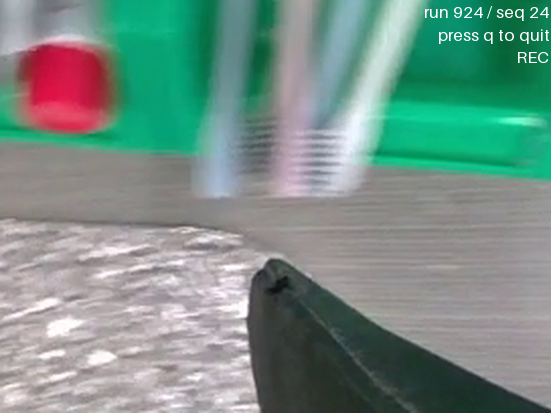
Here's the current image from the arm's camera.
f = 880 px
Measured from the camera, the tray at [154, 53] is 9.3 inches away.
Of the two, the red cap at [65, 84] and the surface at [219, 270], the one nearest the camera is the red cap at [65, 84].
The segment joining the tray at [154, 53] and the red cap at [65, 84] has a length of 1.1 inches.
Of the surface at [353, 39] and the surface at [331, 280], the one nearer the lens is the surface at [353, 39].
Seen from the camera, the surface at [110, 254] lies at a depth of 12.7 inches.
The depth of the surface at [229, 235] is 12.5 inches.
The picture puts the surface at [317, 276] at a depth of 12.5 inches.
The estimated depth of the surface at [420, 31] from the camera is 11.7 inches.
